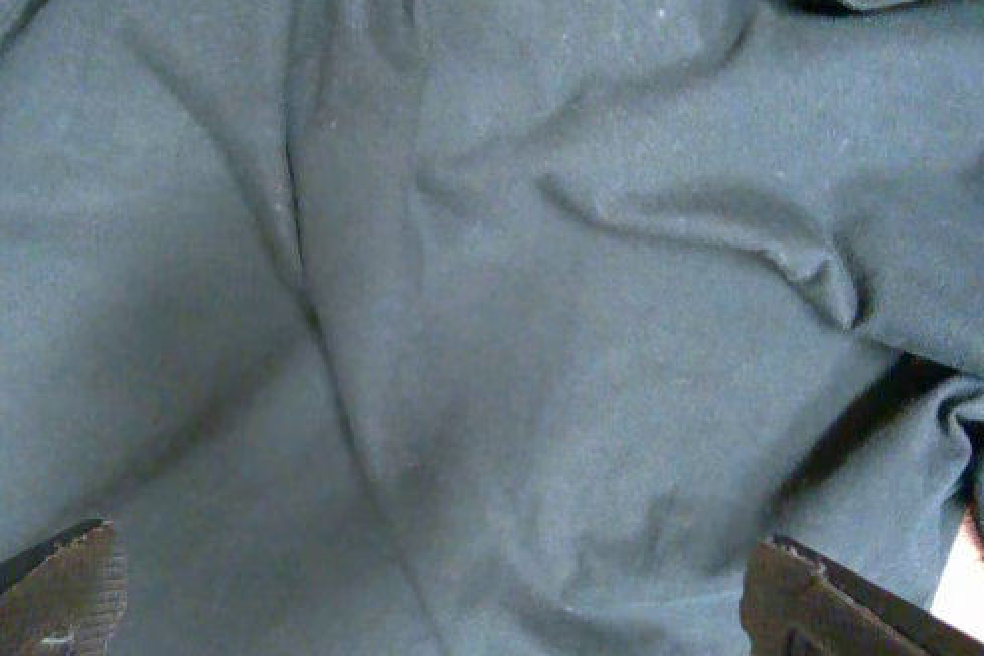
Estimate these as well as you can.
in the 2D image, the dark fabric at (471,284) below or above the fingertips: above
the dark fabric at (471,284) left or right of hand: right
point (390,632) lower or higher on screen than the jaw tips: lower
